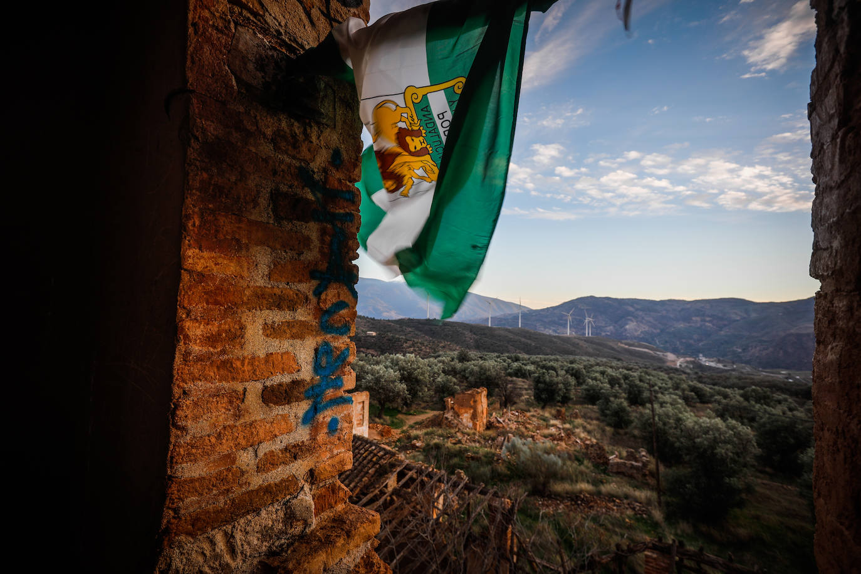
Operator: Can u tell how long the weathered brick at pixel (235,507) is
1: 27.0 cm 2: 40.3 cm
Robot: 1
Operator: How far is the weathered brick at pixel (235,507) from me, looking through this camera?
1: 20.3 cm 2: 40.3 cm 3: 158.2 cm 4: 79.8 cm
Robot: 4
